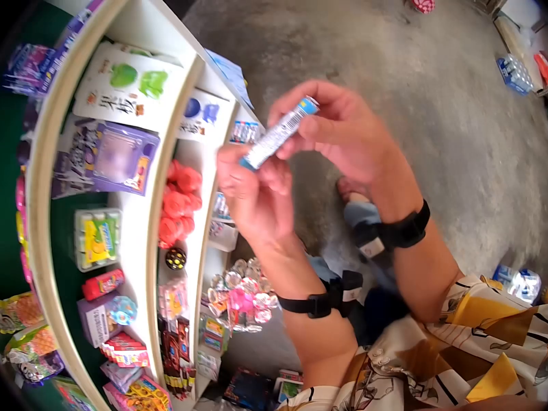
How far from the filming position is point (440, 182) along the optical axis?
2.180 feet

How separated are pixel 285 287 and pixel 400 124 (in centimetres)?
79.8

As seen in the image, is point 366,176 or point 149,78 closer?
point 366,176

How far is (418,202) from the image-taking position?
0.646ft

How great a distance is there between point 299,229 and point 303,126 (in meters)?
0.651

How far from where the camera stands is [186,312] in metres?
0.556

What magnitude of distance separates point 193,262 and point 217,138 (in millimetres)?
335

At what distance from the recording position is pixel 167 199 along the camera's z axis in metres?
0.441

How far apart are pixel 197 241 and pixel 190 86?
14.94 inches

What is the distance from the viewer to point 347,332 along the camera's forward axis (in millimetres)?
254

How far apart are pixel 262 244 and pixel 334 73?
86.1 centimetres

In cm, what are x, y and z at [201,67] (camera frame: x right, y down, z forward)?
(-13.7, -25.3, 31.3)

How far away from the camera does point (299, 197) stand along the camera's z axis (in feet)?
2.543

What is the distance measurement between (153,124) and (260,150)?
241mm

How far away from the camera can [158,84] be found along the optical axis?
0.907 ft

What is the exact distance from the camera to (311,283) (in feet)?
0.850

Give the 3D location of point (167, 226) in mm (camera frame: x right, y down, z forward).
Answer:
(-243, 46, 435)

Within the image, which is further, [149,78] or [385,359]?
[149,78]

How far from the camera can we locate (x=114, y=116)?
0.247 m

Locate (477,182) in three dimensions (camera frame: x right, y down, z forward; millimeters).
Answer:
(934, -120, 627)
